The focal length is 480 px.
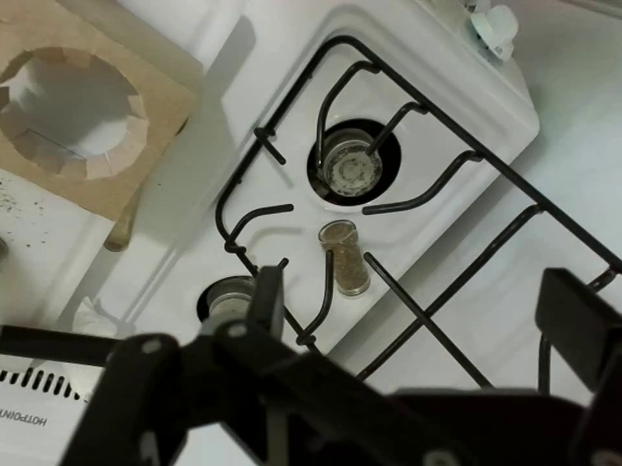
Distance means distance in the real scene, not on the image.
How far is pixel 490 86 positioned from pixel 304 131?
0.182m

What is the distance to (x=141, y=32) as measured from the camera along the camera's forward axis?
1.010 feet

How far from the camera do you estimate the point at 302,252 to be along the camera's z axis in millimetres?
545

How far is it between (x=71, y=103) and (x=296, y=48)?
180mm

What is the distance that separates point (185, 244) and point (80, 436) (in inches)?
17.19

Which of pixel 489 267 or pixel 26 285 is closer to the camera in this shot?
pixel 26 285

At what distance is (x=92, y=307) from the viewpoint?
51.4 cm

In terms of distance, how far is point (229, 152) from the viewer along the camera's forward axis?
0.446m

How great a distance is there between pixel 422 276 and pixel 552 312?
45.7 cm

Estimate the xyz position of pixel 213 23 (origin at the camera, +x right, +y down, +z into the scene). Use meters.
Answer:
(-0.070, -0.151, 0.343)

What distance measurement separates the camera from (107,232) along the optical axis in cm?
42.2

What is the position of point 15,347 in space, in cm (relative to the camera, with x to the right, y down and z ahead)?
(-27.4, 10.7, 44.5)

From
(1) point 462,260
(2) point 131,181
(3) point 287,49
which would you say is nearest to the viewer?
(2) point 131,181

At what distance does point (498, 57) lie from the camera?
0.465 m

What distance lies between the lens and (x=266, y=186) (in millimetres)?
490

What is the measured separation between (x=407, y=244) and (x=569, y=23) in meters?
0.318

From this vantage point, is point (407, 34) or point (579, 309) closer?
point (579, 309)

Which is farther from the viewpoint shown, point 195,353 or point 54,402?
point 54,402

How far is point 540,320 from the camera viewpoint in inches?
6.21

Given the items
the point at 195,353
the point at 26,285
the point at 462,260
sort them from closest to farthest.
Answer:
the point at 195,353 < the point at 26,285 < the point at 462,260

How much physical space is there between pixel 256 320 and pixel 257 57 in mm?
323

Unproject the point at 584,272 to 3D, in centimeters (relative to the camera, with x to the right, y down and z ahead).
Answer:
(25.0, 3.6, 43.0)

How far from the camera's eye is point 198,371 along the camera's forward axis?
4.39 inches
